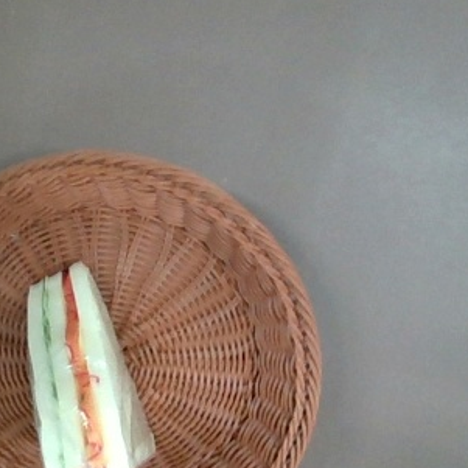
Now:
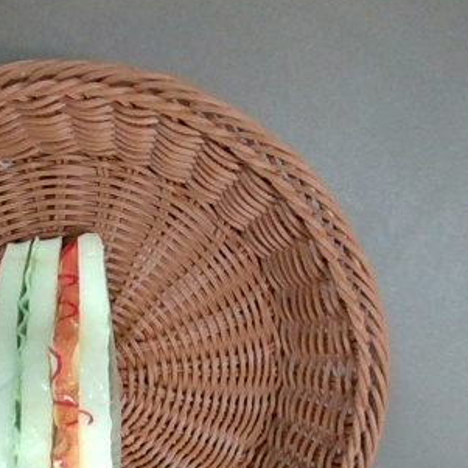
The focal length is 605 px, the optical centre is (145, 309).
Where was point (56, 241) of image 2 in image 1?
[58, 275]
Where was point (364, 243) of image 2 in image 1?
[281, 204]
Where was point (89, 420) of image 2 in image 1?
[96, 380]
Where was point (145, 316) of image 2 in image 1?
[138, 306]
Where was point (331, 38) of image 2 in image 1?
[201, 73]
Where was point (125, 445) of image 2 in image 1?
[156, 401]
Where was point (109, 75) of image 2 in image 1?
[48, 163]
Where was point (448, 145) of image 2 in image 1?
[317, 113]
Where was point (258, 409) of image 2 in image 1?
[244, 349]
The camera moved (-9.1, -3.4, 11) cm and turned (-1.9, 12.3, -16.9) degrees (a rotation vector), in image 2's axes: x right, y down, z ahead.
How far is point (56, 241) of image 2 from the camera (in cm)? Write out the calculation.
Match in image 1: (58, 275)
Lens distortion: small
With the camera's turn undone = (58, 275) rotated by (1.9, -12.3, 16.9) degrees = (-62, 208)
Parallax in x = -62 − 56 = -118 px
Pixels from centre = -62 − 145 = -207 px
Depth = (focal length × move right − pixels from centre × move ahead) / parallax = (605 × (-9.1) − (-207) × 11) / (-118) = (-5505.5 − (-2277)) / (-118) = -3228.5 / (-118) = 27.4 cm
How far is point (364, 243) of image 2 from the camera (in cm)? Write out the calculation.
Match in image 1: (281, 204)
Lens distortion: small
With the camera's turn undone = (281, 204) rotated by (1.9, -12.3, 16.9) degrees = (178, 211)
Parallax in x = 178 − 364 = -186 px
Pixels from centre = 178 − 145 = 33 px
Depth = (focal length × move right − pixels from centre × move ahead) / parallax = (605 × (-9.1) − 33 × 11) / (-186) = (-5505.5 − 363) / (-186) = -5868.5 / (-186) = 31.6 cm
